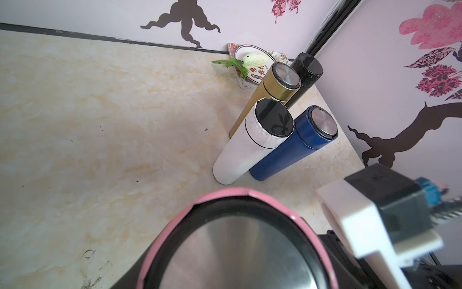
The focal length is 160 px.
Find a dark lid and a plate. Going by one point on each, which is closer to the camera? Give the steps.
Dark lid: at (275, 119), depth ≈ 21.7 cm
Plate: at (257, 72), depth ≈ 61.3 cm
Depths: 21.7 < 61.3
Closer: dark lid
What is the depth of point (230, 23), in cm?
57.4
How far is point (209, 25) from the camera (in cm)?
55.2
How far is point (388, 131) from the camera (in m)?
0.607
